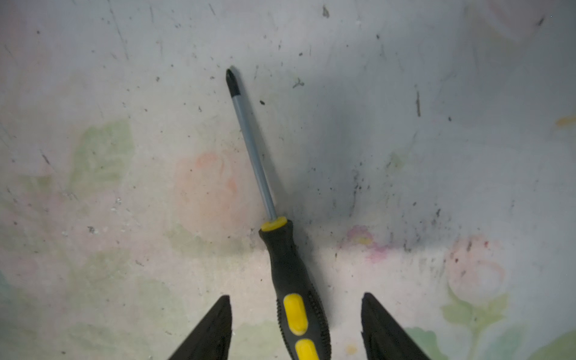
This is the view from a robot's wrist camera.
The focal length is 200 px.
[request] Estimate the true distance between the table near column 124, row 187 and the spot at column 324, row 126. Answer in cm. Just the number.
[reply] 11.5
